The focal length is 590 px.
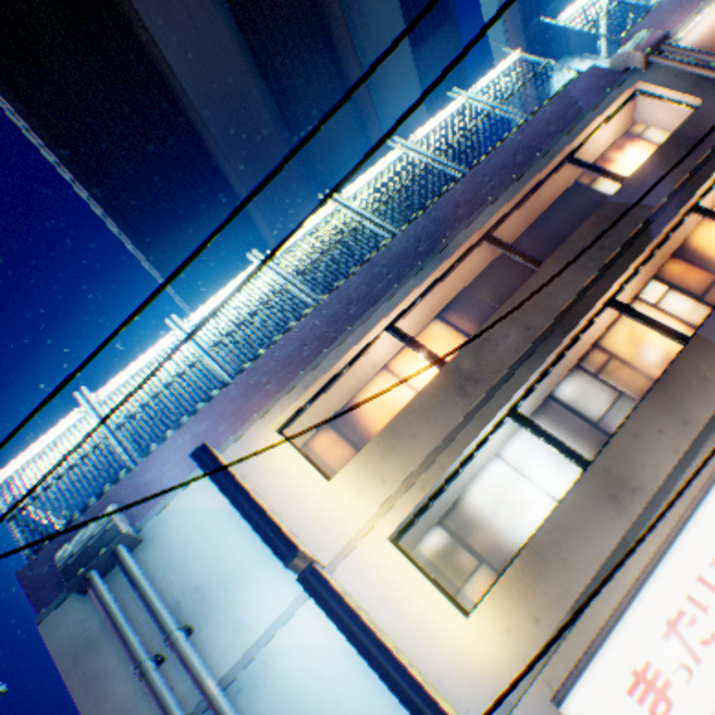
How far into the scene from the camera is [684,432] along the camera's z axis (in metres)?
8.13

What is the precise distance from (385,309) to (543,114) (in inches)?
250

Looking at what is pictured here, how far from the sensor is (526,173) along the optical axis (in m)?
12.1

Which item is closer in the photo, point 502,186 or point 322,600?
point 322,600

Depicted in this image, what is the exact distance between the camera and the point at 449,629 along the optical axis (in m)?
7.88

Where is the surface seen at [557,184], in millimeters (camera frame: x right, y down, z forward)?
(4575, -3943, 12698)

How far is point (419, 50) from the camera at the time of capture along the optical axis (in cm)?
2628

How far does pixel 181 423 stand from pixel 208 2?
14.3 m

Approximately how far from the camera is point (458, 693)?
24.4ft

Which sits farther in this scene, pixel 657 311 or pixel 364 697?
pixel 657 311

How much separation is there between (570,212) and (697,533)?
298 inches

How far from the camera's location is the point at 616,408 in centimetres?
975

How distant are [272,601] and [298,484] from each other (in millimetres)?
1749

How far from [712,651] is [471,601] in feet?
11.0

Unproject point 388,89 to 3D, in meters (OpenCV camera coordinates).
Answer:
(1.41, -11.46, 24.66)

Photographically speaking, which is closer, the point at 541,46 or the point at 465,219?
the point at 465,219

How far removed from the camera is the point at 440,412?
9.67m

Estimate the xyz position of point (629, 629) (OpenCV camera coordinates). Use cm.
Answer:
(353, 352, 731)

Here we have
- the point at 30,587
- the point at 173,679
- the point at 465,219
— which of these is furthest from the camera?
the point at 465,219

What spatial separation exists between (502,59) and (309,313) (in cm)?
2614

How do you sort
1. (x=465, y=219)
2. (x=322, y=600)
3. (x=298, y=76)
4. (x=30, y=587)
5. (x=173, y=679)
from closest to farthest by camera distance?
(x=322, y=600) → (x=173, y=679) → (x=30, y=587) → (x=465, y=219) → (x=298, y=76)

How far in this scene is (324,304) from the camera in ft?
38.9

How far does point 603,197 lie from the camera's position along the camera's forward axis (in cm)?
1247
